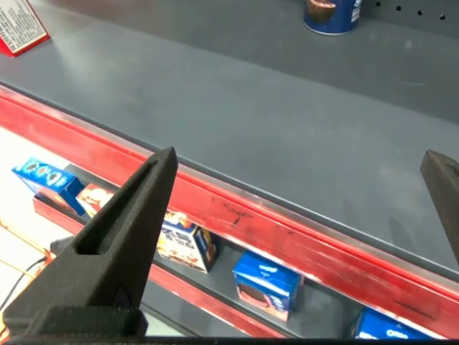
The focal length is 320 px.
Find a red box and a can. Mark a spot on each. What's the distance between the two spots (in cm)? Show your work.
Red box: pixel (5, 27), depth ≈ 33.2 cm
Can: pixel (333, 8), depth ≈ 35.7 cm
Gap in the image plane ≈ 34.5 cm
Depth gap = 35.7 − 33.2 = 2.5 cm
Distance = √(gap in the image plane² + depth gap²) = √(34.5² + 2.5²) = 34.6 cm
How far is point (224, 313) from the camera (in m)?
0.583
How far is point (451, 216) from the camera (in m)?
0.102
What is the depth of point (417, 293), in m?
0.222
